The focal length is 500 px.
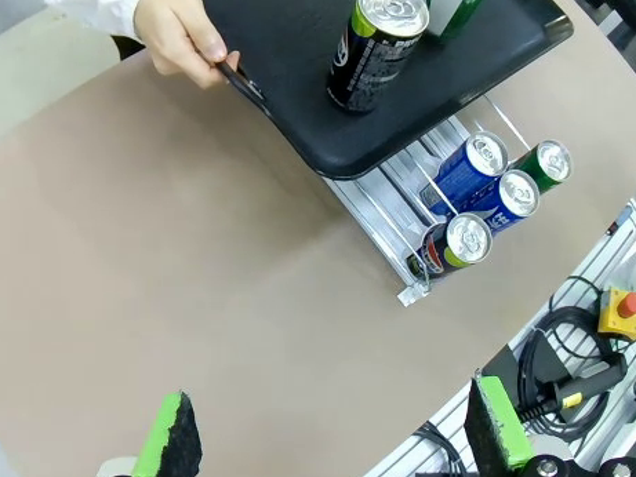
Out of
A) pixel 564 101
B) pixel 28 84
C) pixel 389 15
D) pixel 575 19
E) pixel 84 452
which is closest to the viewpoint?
pixel 389 15

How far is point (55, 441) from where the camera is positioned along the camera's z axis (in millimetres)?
471

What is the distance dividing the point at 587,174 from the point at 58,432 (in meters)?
0.818

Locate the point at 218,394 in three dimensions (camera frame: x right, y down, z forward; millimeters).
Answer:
(-108, 172, 524)

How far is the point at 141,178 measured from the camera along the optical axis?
1.866 feet

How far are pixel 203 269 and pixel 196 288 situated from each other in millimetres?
24

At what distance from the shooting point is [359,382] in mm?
559

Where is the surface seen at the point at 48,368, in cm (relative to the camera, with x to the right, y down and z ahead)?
(-30.1, 14.5, 49.1)

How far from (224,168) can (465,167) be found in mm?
281

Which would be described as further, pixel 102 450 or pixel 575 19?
pixel 575 19

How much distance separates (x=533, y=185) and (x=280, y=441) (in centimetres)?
39.5

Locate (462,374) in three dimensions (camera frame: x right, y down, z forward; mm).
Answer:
(180, 166, 586)

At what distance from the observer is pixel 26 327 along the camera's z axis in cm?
49.7

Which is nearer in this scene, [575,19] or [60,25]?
[575,19]

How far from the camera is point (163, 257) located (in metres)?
0.551

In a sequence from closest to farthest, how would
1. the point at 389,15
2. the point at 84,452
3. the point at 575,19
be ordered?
the point at 389,15, the point at 84,452, the point at 575,19

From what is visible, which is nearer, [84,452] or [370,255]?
[84,452]

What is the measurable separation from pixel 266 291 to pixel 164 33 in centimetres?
30.0

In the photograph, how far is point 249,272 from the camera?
0.566m

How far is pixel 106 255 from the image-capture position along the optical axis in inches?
21.15

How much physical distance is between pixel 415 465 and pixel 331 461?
8.71 inches

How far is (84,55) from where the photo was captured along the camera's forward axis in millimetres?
1533

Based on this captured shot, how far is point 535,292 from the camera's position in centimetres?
63.7
